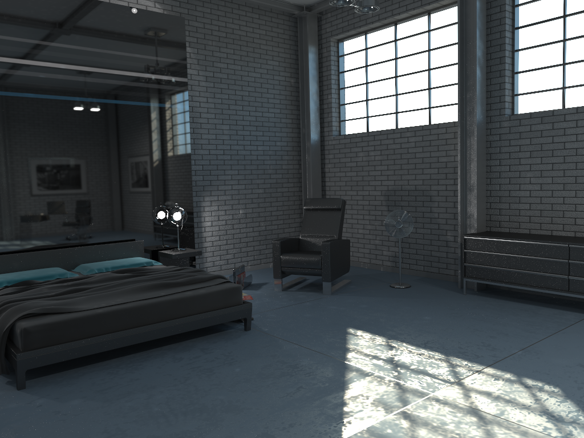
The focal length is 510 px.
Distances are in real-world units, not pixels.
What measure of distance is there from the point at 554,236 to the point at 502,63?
2040 millimetres

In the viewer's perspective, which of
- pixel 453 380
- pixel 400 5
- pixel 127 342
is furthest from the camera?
pixel 400 5

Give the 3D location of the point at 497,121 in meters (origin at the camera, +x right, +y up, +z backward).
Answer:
(2.37, 1.12, -5.83)

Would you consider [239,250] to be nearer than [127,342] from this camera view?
No

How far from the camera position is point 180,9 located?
22.0 ft

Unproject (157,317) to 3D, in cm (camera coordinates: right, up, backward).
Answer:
(-107, -78, -403)

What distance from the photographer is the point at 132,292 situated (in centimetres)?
425

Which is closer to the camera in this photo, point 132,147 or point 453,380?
point 453,380

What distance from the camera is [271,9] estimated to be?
766cm

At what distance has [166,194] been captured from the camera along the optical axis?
257 inches

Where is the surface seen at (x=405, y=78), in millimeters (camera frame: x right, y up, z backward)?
(1570, 1949, -7012)

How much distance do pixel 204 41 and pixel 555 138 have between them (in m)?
4.59

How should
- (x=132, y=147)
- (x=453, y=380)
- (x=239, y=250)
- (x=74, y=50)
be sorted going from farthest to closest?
1. (x=239, y=250)
2. (x=132, y=147)
3. (x=74, y=50)
4. (x=453, y=380)

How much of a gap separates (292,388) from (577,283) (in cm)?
313

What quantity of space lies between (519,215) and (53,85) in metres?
5.41

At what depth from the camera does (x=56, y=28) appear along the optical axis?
561 cm

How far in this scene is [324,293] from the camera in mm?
5923

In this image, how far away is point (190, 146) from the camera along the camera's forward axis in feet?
22.6

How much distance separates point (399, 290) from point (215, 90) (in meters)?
3.70

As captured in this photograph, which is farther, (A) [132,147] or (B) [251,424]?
(A) [132,147]

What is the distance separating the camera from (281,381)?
343 cm

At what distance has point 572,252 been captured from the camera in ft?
15.8

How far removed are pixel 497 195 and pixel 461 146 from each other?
2.33 ft
